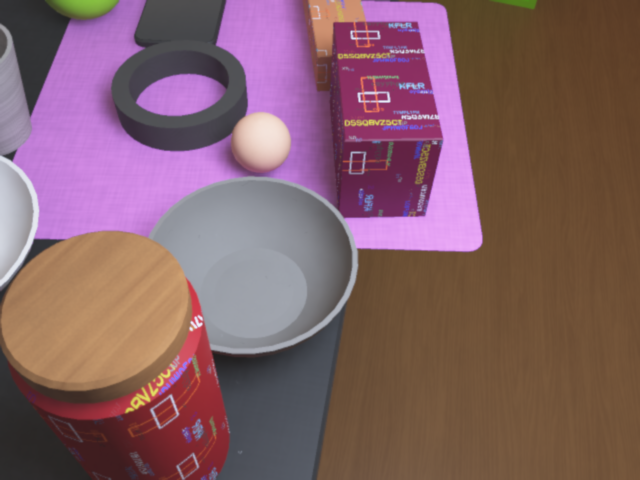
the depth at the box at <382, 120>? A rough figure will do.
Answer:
41 cm
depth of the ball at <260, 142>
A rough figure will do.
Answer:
45 cm
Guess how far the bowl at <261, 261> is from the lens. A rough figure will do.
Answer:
43 cm
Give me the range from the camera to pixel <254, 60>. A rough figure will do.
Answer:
56 cm
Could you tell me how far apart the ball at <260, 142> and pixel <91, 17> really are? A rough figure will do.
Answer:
23 cm
